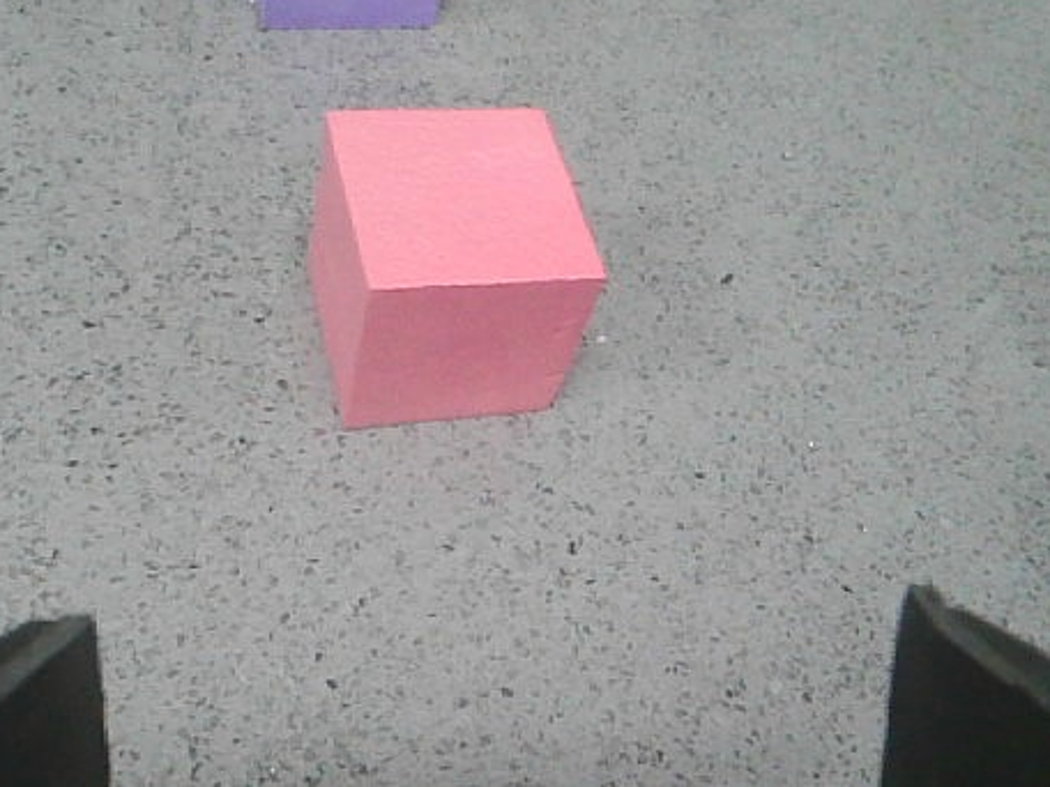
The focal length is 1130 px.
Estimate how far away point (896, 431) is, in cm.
34.0
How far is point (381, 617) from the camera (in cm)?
27.3
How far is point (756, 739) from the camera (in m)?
0.275
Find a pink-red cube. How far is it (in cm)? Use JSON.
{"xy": [457, 268], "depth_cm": 26.6}
